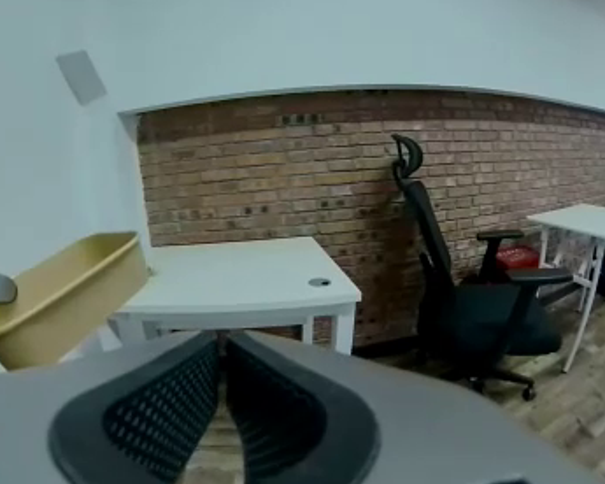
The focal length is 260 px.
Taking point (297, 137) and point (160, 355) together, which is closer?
point (160, 355)

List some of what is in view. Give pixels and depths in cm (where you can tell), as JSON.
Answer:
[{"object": "table", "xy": [239, 277], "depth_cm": 85.0}, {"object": "container", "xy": [58, 297]}]

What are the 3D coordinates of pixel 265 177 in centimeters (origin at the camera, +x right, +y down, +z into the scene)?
(-16.5, -29.8, 120.7)

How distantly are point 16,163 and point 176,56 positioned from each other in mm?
756

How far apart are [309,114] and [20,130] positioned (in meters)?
1.174

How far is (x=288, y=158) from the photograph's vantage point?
1.205m

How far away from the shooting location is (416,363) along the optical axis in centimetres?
152.8

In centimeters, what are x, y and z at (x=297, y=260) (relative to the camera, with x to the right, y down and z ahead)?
(-1.8, 6.8, 99.9)

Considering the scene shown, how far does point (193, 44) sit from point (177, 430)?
1.236 metres

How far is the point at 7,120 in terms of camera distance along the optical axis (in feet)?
1.368

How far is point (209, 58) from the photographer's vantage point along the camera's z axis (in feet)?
2.906

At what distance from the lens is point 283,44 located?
0.936 meters

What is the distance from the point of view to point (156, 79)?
0.859 metres

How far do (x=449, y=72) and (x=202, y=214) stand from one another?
1.386 meters

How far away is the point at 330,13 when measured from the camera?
937mm

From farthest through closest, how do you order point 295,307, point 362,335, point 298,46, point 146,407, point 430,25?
point 362,335 → point 430,25 → point 298,46 → point 295,307 → point 146,407

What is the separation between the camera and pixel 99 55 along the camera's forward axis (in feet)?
2.232

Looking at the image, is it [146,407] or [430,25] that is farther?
[430,25]
